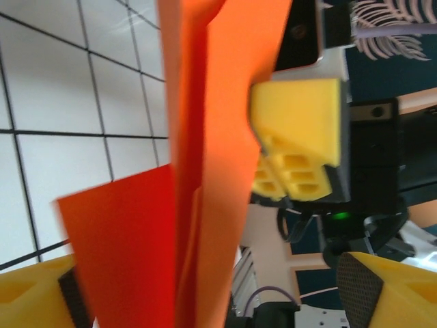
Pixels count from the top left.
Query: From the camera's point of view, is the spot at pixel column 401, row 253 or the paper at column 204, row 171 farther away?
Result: spot at pixel column 401, row 253
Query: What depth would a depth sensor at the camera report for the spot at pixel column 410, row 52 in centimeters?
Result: 60.1
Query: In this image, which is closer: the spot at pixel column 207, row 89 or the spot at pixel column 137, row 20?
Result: spot at pixel column 207, row 89
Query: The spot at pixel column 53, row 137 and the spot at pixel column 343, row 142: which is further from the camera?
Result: spot at pixel column 53, row 137
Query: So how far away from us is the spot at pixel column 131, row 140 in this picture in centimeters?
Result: 35.7
